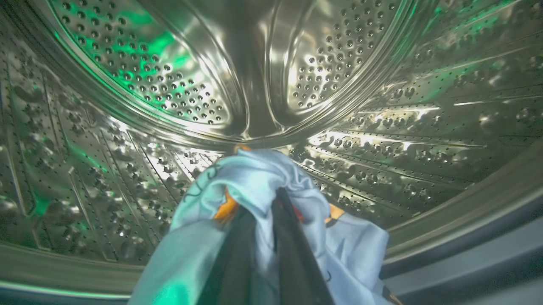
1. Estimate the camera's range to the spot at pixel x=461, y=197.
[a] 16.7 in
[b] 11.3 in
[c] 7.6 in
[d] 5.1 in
d
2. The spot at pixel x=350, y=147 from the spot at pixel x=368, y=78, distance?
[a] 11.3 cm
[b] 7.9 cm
a
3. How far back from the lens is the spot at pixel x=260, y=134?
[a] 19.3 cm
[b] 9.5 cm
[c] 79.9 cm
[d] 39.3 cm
d
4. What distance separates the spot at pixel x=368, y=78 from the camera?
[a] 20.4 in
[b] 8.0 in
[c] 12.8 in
c
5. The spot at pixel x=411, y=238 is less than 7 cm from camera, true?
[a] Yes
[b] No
b
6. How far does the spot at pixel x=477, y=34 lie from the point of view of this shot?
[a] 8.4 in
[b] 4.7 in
a
